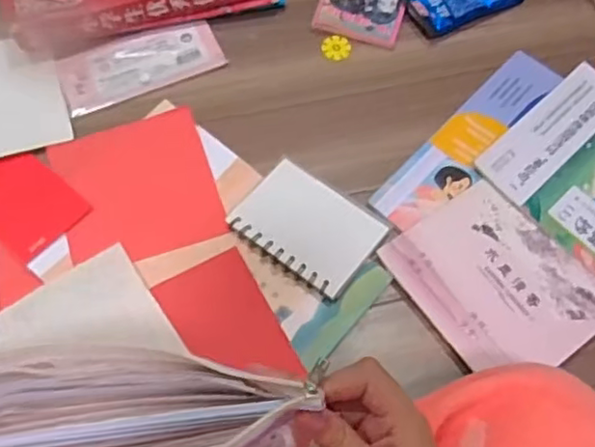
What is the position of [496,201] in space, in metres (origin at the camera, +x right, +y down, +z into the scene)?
(0.193, -0.021, 0.617)

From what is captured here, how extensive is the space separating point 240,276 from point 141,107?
0.700 feet

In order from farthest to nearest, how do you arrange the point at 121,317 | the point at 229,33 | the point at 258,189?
the point at 229,33 → the point at 258,189 → the point at 121,317

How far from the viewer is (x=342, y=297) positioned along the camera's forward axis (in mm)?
578

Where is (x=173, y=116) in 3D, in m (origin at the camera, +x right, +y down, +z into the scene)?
(-0.126, -0.109, 0.656)

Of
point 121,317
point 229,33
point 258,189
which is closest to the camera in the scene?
point 121,317

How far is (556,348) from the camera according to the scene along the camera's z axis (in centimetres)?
56.1

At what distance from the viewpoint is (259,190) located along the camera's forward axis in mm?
615

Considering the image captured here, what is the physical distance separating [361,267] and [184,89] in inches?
10.54

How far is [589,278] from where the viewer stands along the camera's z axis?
1.916 feet

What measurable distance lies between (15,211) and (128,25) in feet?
0.752

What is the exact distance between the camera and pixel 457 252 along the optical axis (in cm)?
59.6

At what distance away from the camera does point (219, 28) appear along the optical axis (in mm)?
713

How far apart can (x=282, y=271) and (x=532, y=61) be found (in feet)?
1.163

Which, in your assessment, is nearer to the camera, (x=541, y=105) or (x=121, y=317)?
(x=121, y=317)

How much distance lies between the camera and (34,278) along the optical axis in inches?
22.89

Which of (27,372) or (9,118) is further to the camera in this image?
(9,118)

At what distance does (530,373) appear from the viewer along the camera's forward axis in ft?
1.470

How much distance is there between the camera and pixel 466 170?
0.630 meters

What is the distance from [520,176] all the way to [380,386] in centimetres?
36.8

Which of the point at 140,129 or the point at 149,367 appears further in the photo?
the point at 140,129

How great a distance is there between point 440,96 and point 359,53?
100 mm

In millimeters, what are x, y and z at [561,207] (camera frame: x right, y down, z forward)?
(254, -16, 610)
